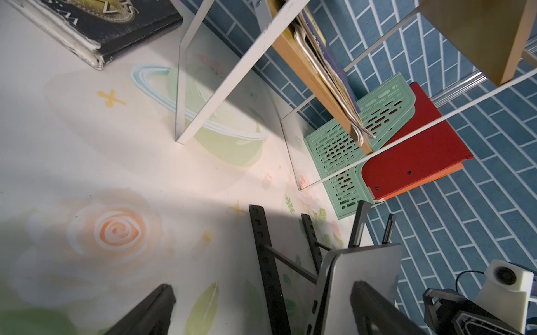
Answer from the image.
Does the black book lie left or right of the jaws? Return JSON.
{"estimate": "left"}
What's the depth to the black book, in millimeters? Return JSON.
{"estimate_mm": 200}
